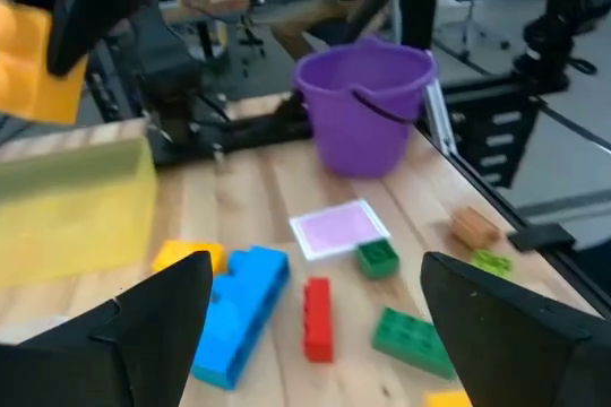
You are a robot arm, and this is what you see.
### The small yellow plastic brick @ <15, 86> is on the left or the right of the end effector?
It's left for the small yellow plastic brick @ <15, 86>.

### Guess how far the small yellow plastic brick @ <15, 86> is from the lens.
Roughly 8.7 inches from the viewpoint.

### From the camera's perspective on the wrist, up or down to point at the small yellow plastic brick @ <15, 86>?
Move the hand up.

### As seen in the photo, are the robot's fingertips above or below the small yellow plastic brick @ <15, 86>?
In the photo, the robot's fingertips are below the small yellow plastic brick @ <15, 86>.

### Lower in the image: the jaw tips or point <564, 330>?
In the image, point <564, 330> appears lower than the jaw tips.

